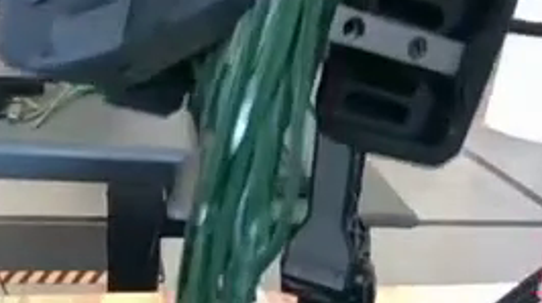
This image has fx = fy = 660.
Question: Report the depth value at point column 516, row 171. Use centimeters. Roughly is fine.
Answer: 395

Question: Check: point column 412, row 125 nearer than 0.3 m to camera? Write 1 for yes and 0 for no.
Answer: 1

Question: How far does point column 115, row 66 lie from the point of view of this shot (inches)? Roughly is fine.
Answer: 5

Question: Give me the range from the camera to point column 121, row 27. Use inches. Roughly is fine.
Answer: 5

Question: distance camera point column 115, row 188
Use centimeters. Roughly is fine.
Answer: 86

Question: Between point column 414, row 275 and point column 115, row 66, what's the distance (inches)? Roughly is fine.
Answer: 105

